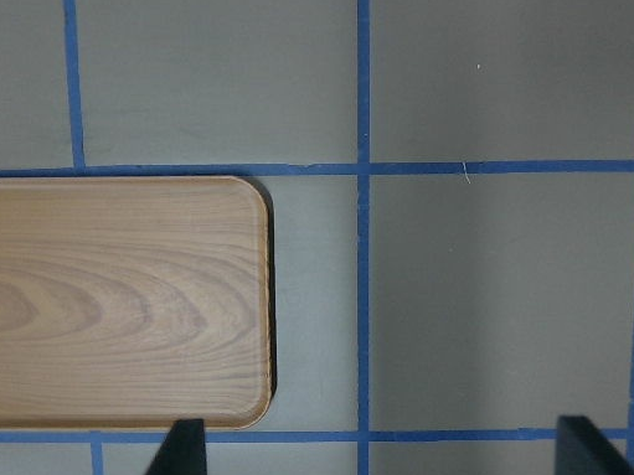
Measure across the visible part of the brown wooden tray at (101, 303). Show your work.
Physical span: about 22.3 cm
Opposite edges: (102, 179), (102, 427)
Span in pixels = 427 - 179 = 248 px
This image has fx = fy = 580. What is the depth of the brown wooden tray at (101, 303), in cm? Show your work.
Depth = focal length * physical span / span in pixels = 580 * 22.3 / 248 = 52.2 cm
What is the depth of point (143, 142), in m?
0.49
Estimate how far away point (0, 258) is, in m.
0.50
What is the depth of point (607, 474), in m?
0.12
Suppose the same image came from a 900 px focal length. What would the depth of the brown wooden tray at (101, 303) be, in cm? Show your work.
Depth = focal length * physical span / span in pixels = 900 * 22.3 / 248 = 80.9 cm
